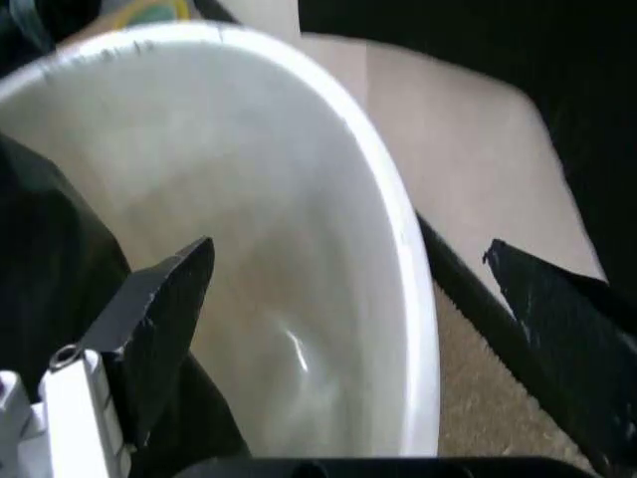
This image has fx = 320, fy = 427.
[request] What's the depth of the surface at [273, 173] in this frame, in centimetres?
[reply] The depth is 21.6 cm.
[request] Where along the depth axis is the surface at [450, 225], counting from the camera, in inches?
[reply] 13.2 in or so.
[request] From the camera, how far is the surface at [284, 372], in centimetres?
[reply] 28.7 cm.
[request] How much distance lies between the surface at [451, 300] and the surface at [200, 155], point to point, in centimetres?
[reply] The distance is about 30.4 cm.
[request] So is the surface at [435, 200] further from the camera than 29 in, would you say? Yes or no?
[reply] No
